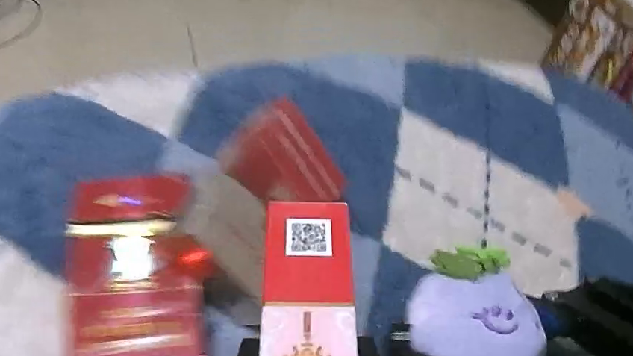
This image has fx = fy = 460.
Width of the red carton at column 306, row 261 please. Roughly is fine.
~2 centimetres
